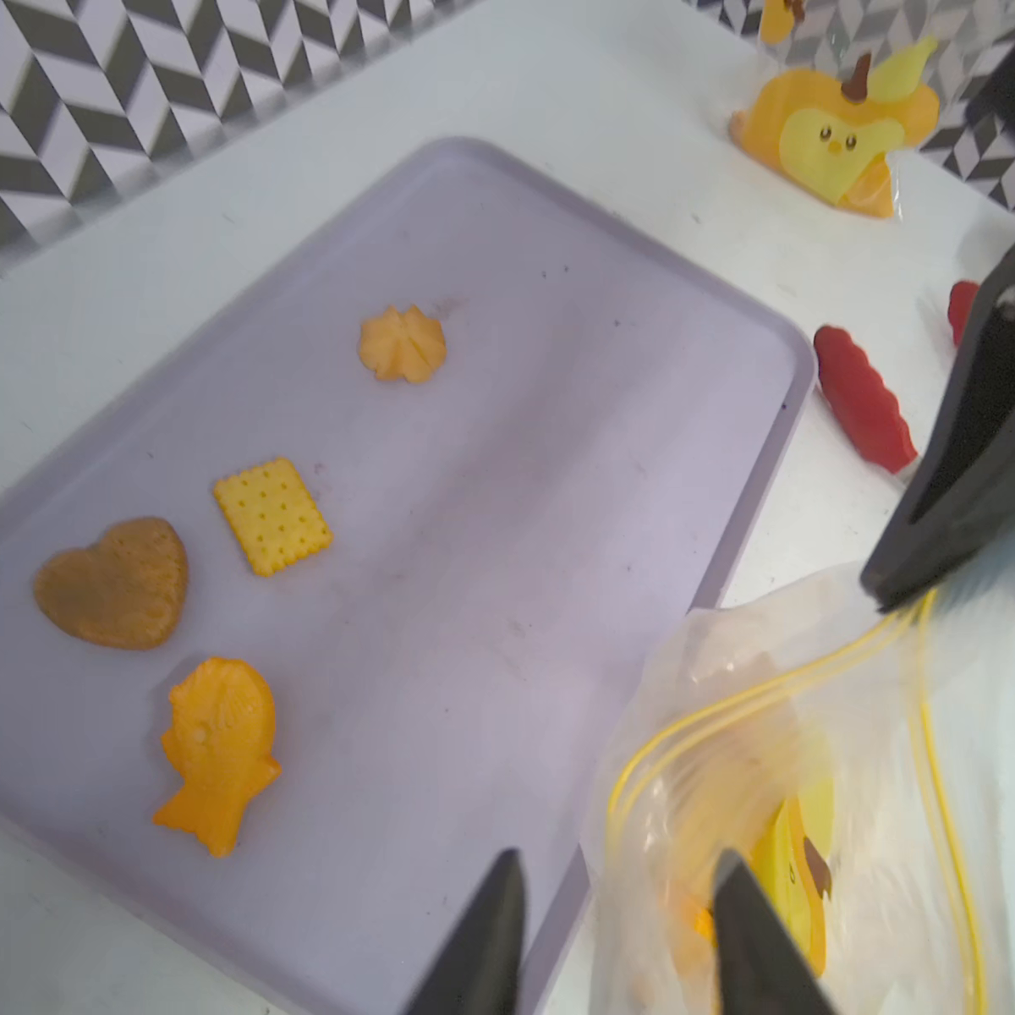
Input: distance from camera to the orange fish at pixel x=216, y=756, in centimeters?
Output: 21.7 cm
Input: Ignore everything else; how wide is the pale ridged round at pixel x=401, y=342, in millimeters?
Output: 45 mm
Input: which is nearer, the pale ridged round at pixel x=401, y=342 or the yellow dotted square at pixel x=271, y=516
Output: The yellow dotted square
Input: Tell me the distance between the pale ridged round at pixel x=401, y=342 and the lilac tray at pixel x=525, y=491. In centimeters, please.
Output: 10.4 cm
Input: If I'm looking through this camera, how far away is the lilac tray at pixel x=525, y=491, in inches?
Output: 11.6 in
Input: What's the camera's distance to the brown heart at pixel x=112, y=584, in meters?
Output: 0.236 m
